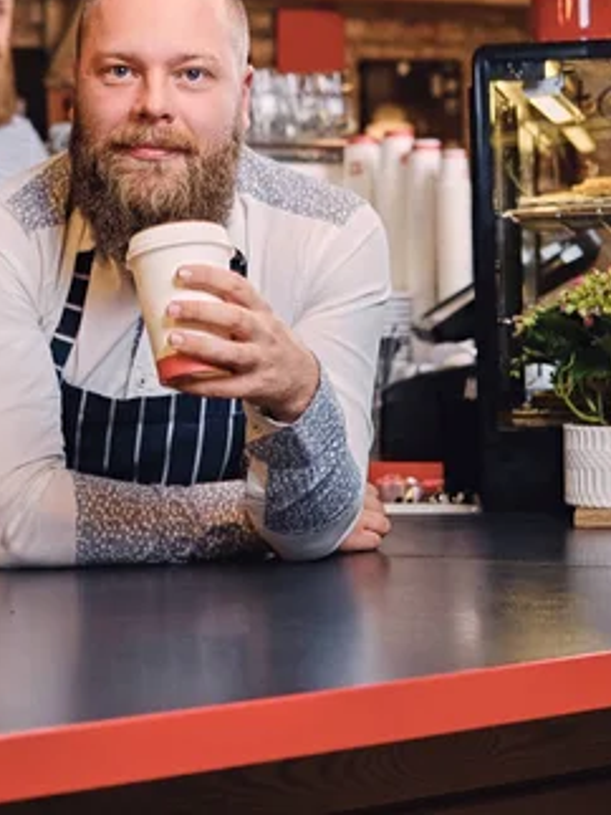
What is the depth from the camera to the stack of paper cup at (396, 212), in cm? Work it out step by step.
Edge pixels: (400, 132), (394, 290)
True span parallel to the image plane ≈ 33.2 cm
Apparent span = sqrt((400 - 394)^2 + (290 - 132)^2) = 158 px
Focal length ≈ 2180 px
Depth = focal length * true span / apparent span = 2180 * 33.2 / 158 = 458.1 cm
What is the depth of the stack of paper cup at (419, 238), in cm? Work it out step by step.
Edge pixels: (424, 139), (418, 316)
True span parallel to the image plane ≈ 36.7 cm
Apparent span = sqrt((424 - 418)^2 + (316 - 139)^2) = 177 px
Depth = focal length * true span / apparent span = 2180 * 36.7 / 177 = 452.0 cm
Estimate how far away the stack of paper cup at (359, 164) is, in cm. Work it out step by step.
Edge pixels: (366, 135), (359, 196)
True span parallel to the image plane ≈ 12.9 cm
Apparent span = sqrt((366 - 359)^2 + (196 - 135)^2) = 61 px
Depth = focal length * true span / apparent span = 2180 * 12.9 / 61 = 461.0 cm
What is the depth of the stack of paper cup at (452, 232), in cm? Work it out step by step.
Edge pixels: (454, 147), (454, 293)
True span parallel to the image plane ≈ 29.7 cm
Apparent span = 293 - 147 = 146 px
Depth = focal length * true span / apparent span = 2180 * 29.7 / 146 = 443.5 cm
